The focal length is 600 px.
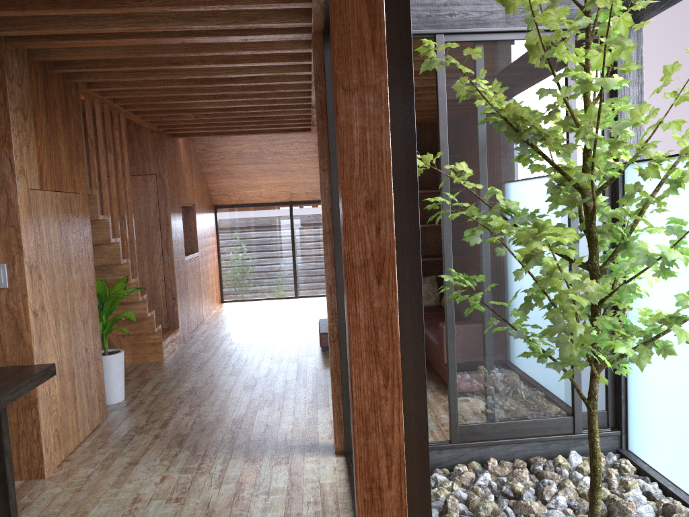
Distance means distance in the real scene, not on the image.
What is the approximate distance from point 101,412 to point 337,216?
7.41 ft

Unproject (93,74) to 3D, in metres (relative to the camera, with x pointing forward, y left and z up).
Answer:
(3.90, 1.71, 1.23)

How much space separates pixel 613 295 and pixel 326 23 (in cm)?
184

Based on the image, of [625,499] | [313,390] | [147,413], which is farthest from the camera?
[313,390]

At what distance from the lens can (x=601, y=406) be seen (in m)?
3.51

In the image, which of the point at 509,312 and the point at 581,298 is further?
the point at 509,312

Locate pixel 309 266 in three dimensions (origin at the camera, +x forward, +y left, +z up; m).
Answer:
(9.61, 0.72, -0.07)

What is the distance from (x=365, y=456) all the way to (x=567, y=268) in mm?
2508

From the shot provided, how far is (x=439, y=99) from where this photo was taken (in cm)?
323

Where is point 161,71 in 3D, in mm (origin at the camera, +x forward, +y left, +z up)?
(3931, 1268, 1253)

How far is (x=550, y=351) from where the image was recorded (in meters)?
2.37

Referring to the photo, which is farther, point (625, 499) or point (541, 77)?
point (541, 77)

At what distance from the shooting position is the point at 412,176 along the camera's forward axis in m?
1.21

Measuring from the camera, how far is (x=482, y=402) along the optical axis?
3.40 m

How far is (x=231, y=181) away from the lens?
8.86 meters

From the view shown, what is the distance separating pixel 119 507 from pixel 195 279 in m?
4.90

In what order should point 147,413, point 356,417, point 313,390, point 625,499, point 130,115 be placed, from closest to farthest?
point 356,417 → point 625,499 → point 147,413 → point 313,390 → point 130,115

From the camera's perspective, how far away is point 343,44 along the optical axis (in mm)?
1123

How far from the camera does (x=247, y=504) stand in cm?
281

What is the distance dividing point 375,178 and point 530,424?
2.71 m

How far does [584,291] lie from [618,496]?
1.44m

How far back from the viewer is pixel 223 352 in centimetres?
602

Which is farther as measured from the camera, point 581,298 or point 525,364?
point 525,364
